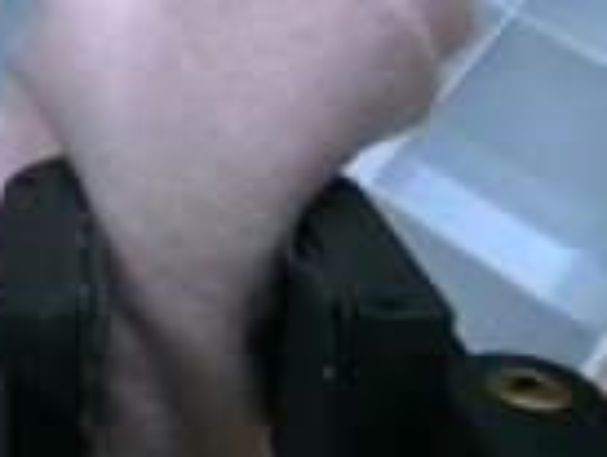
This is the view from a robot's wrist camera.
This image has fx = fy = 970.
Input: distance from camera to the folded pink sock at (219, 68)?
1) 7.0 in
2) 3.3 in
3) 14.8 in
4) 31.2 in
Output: 2) 3.3 in
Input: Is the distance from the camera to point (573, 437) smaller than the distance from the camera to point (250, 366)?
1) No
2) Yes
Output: 2) Yes
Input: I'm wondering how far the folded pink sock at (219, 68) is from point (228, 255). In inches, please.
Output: 0.7 in
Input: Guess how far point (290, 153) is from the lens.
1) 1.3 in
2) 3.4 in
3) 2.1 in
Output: 2) 3.4 in
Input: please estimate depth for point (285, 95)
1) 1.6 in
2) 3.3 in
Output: 2) 3.3 in
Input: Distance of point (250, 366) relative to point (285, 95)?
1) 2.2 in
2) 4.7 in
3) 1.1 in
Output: 3) 1.1 in
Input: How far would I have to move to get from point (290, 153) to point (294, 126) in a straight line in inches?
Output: 0.1 in
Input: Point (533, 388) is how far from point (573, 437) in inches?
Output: 0.3 in
